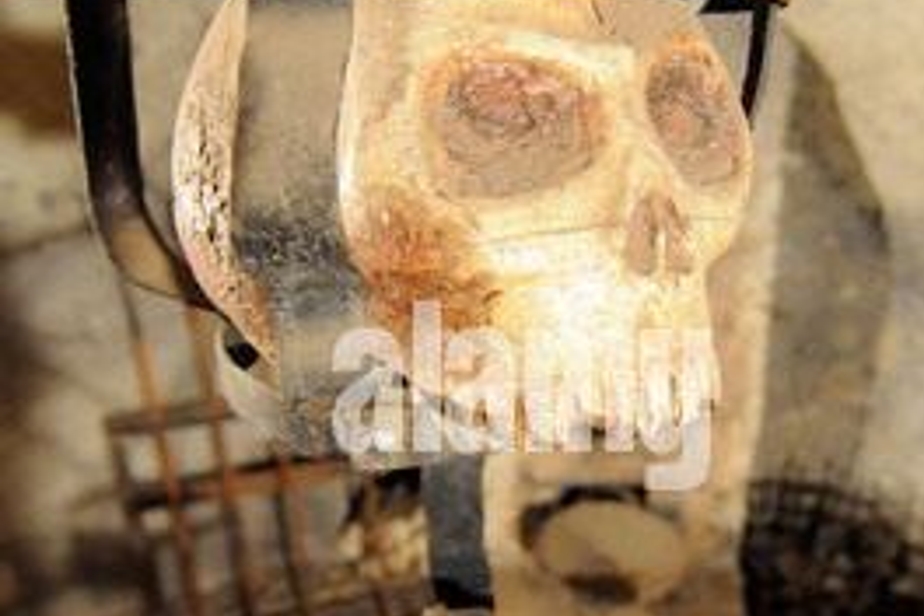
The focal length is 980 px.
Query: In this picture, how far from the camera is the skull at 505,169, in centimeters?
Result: 29.2 centimeters
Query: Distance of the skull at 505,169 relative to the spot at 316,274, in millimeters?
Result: 66 millimeters
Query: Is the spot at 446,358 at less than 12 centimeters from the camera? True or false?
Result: false
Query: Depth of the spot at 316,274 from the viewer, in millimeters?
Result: 271 millimeters
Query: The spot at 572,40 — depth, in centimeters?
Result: 28.9 centimeters
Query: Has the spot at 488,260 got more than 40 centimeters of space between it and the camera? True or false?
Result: false
